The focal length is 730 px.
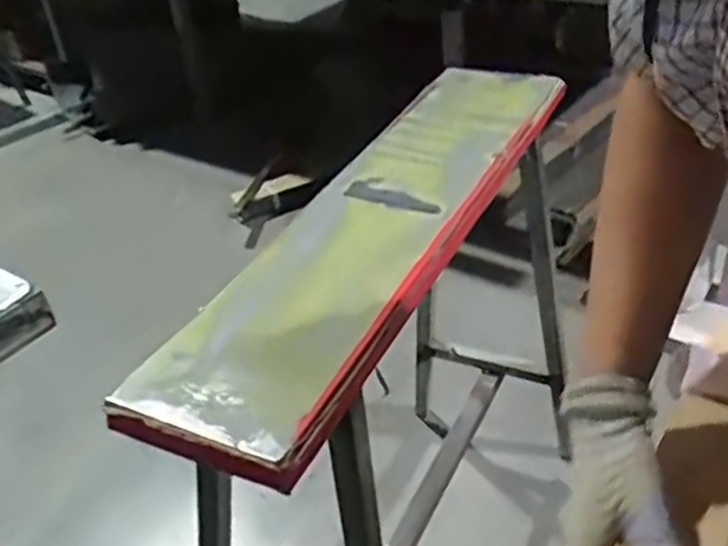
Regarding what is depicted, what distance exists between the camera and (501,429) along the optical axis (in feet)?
5.383

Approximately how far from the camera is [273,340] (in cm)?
68.9

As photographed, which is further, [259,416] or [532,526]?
[532,526]

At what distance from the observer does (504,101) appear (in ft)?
3.509

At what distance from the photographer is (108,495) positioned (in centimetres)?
166.4

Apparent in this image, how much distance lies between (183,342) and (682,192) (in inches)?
17.69

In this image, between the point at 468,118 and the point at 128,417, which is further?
the point at 468,118

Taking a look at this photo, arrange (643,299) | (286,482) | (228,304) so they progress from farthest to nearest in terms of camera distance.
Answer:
(228,304), (286,482), (643,299)

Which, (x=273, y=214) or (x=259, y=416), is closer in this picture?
(x=259, y=416)

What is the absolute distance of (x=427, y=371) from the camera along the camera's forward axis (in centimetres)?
162.6

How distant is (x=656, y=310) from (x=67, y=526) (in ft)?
4.800

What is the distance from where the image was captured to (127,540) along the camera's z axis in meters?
1.495

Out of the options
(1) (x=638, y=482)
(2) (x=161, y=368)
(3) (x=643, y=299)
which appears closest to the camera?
(1) (x=638, y=482)

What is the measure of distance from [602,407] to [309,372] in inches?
10.75

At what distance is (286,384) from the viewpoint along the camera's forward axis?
640 millimetres

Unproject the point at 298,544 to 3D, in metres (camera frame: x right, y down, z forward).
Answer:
(-0.130, 0.537, 1.442)

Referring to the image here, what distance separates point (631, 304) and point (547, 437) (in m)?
1.254

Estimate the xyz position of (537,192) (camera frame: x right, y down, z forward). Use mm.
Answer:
(270, -126, 1134)

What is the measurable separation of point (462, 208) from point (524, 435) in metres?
0.965

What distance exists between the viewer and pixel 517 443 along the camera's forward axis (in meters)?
1.640

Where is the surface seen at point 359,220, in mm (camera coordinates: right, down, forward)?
(-5, -59, 818)

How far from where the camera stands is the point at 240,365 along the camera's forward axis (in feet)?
2.183

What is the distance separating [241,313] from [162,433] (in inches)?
6.04
